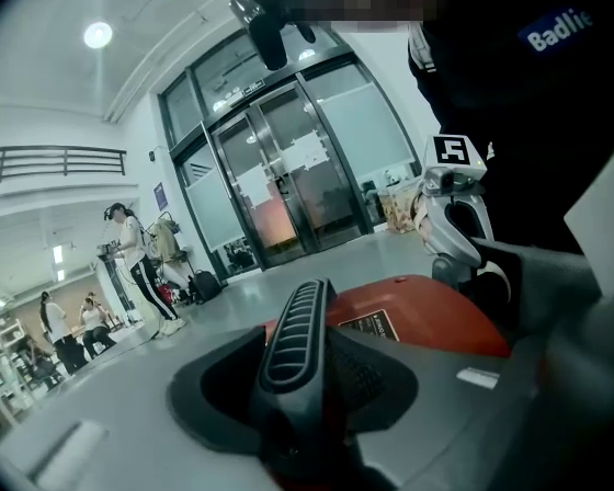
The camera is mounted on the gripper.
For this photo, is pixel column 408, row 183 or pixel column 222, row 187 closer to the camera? pixel column 408, row 183
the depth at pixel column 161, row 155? around 7.1ft
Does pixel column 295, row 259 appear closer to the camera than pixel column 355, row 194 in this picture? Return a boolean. false
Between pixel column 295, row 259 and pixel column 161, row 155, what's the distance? around 10.3ft
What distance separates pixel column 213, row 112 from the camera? around 6.7ft
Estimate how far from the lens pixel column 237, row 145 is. around 7.3ft
